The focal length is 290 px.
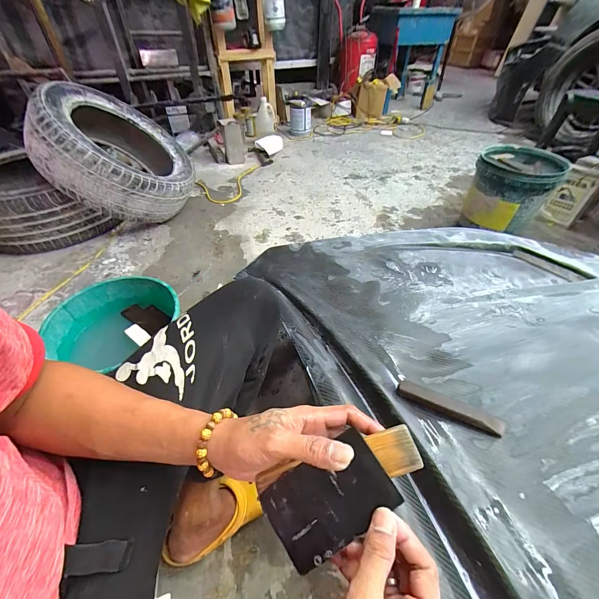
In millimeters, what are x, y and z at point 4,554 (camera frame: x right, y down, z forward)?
(-182, 158, 179)

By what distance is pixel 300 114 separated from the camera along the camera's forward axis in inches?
90.72

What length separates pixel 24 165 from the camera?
1.303 m

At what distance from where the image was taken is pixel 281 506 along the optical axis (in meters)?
0.265

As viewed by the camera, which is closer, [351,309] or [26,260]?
[351,309]

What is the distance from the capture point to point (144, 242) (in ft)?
4.169

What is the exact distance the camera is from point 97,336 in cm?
70.4

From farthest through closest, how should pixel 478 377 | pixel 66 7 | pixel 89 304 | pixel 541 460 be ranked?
pixel 66 7, pixel 89 304, pixel 478 377, pixel 541 460

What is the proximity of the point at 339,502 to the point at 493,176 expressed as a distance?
1.285 meters

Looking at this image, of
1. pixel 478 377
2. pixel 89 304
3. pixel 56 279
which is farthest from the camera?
pixel 56 279

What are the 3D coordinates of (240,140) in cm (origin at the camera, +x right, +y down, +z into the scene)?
(-39.6, -106.5, 194.3)

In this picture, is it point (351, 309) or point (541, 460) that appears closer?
point (541, 460)

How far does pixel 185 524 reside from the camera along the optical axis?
48.9 centimetres

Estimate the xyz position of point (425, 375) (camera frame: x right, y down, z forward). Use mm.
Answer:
(201, 121, 463)

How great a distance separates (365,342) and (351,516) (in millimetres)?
303

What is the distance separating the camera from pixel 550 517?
0.330 m

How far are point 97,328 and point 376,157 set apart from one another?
1.964 metres

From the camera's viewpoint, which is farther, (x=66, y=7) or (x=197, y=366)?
(x=66, y=7)

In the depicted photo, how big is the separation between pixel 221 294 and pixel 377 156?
1954 mm

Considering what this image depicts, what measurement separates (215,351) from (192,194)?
1392 mm

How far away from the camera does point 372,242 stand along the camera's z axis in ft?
2.452

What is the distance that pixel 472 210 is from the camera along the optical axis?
1211mm

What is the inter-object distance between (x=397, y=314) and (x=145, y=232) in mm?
1237
